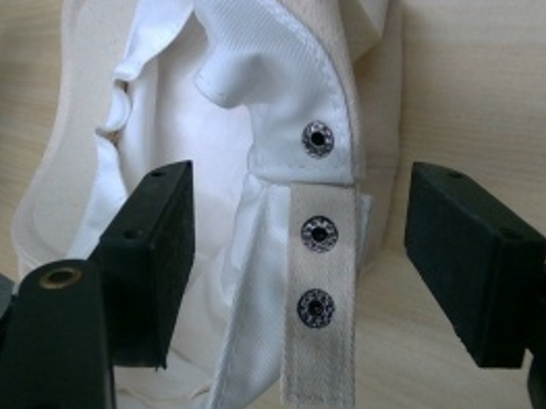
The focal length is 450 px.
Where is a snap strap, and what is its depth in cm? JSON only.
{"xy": [318, 304], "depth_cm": 9.3}
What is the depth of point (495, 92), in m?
0.17
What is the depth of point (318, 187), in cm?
11.8
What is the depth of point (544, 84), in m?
0.16
